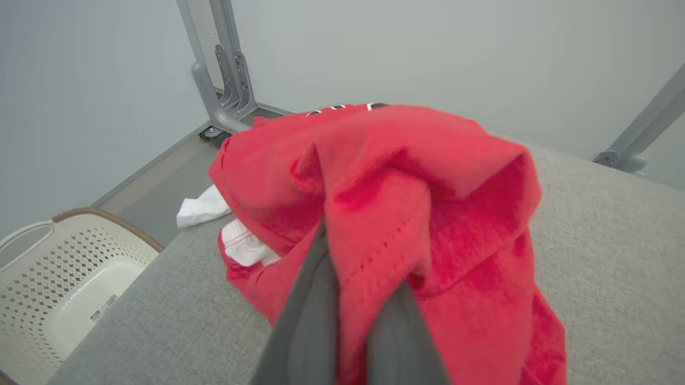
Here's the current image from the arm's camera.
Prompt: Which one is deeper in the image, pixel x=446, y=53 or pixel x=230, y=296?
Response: Pixel x=446, y=53.

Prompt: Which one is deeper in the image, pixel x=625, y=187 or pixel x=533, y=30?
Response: Pixel x=533, y=30.

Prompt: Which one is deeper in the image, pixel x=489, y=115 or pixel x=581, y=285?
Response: Pixel x=489, y=115.

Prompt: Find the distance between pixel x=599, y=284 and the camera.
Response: About 19.5 centimetres.

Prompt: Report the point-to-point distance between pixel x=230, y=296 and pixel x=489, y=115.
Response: About 60.7 centimetres.

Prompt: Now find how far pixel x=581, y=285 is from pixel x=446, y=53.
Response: About 47.9 centimetres.

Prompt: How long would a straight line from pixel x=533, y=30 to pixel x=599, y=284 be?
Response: About 44.9 centimetres.

